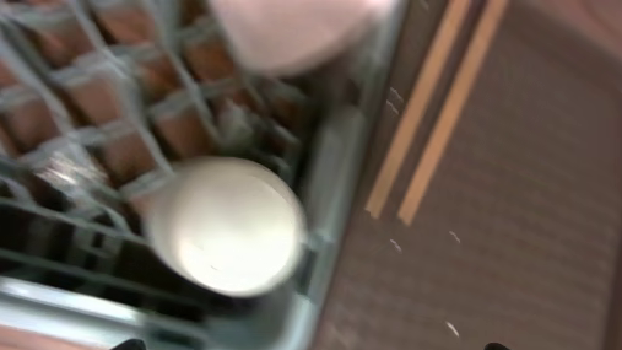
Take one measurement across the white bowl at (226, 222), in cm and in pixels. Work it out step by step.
Real size ≈ 5.8 cm
Edges: (198, 284), (258, 164)
Size in pixels = √((258 − 198)² + (284 − 164)²) = 134 px
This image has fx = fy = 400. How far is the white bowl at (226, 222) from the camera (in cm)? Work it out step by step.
Distance from the camera = focal length × real size / size in pixels = 400 × 5.8 / 134 = 17.3 cm
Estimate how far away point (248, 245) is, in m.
0.170
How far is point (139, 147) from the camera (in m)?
0.248
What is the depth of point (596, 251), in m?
0.377
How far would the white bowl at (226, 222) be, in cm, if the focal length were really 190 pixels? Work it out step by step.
Distance from the camera = focal length × real size / size in pixels = 190 × 5.8 / 134 = 8.2 cm
